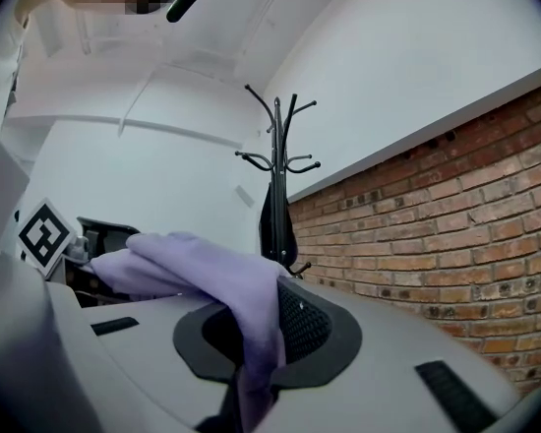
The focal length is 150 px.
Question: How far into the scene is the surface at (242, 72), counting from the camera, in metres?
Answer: About 1.363 metres from the camera.

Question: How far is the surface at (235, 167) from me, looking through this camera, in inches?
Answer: The surface at (235, 167) sits about 54.7 inches away.

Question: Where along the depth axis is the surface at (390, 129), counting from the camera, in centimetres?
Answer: Maybe 37.9 centimetres.

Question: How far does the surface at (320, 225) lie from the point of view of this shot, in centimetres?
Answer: Looks like 85.5 centimetres.

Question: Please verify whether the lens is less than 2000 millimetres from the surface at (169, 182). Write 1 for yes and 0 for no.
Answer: 1

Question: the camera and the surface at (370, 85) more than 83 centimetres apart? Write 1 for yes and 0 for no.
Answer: 0

